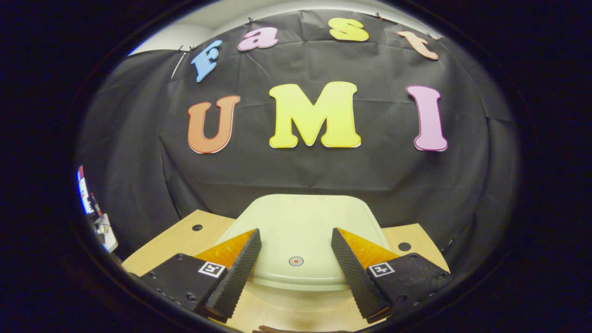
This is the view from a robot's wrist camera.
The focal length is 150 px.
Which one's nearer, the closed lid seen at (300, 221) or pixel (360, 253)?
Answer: Pixel (360, 253) is the nearer one.
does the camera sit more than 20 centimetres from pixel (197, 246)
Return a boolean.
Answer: true
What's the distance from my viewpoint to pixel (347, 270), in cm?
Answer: 9.0 centimetres or so.
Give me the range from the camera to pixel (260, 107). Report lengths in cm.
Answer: The depth is 53.3 centimetres.
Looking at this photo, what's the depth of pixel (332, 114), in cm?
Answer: Pixel (332, 114) sits about 49.5 centimetres away.
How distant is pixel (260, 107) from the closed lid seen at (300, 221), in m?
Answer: I'd say 0.530 metres.
